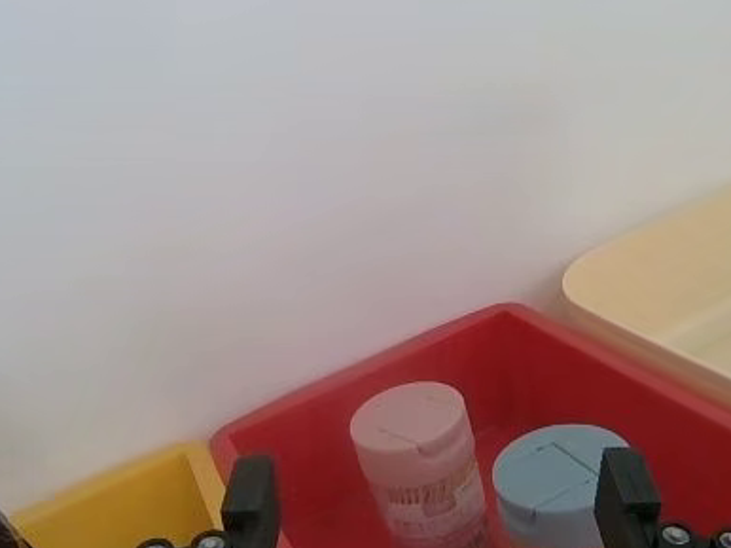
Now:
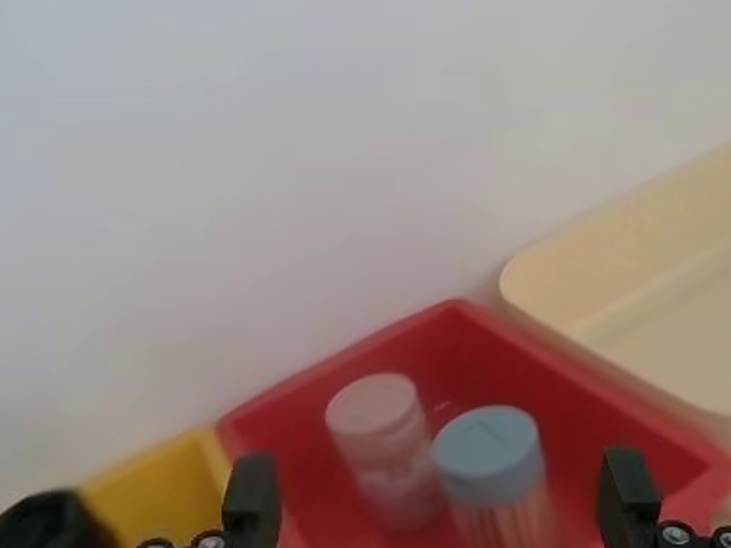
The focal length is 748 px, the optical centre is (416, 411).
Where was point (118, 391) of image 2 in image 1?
[92, 387]
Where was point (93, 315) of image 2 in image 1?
[66, 289]
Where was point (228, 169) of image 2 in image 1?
[245, 120]
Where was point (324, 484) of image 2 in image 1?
[341, 517]
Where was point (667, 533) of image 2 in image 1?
on the gripper
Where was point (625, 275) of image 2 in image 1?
[705, 289]
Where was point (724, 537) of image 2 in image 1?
on the gripper
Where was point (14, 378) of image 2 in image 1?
out of view
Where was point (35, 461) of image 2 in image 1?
out of view
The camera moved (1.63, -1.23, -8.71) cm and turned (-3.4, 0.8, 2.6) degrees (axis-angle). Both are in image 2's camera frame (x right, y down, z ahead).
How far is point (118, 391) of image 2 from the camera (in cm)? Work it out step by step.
In image 1: (92, 387)
Lens distortion: small
With the camera's turn undone = (92, 387) rotated by (3.4, -0.8, -2.6) degrees = (77, 357)
Disparity in x = 77 − 118 = -41 px
Pixels from centre = 77 − 416 = -339 px
Depth = (focal length × move right − pixels from centre × move ahead) / disparity = (748 × 1.63 − (-339) × (-8.71)) / (-41) = (1219.24 − 2952.69) / (-41) = -1733.45 / (-41) = 42.3 cm
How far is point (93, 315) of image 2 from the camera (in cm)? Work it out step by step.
In image 1: (66, 289)
Lens distortion: small
With the camera's turn undone = (66, 289) rotated by (3.4, -0.8, -2.6) degrees = (43, 259)
Disparity in y = 259 − 315 = -56 px
Pixels from centre = 259 − 411 = -152 px
Depth = (focal length × move down − pixels from centre × move ahead) / disparity = (748 × (-1.23) − (-152) × (-8.71)) / (-56) = (-920.04 − 1323.92) / (-56) = -2243.96 / (-56) = 40.1 cm
